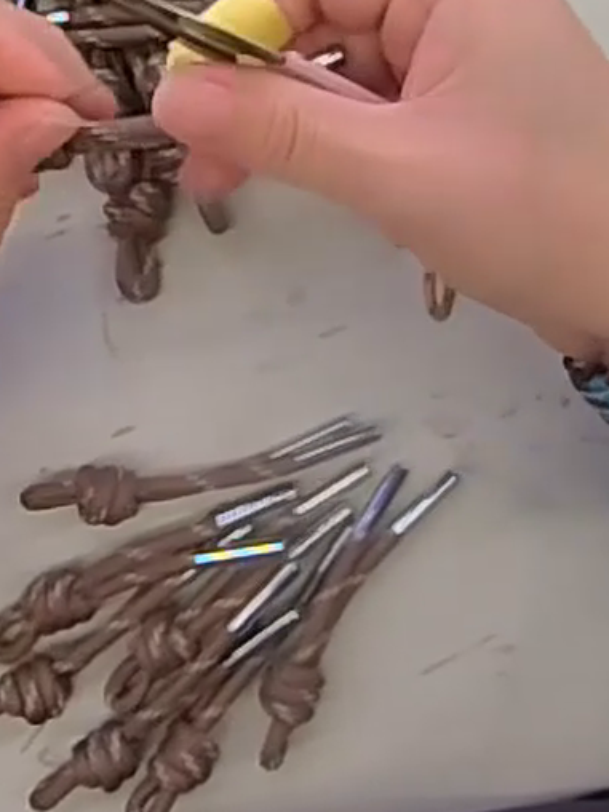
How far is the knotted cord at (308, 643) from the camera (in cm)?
30.1
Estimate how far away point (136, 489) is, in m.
0.29
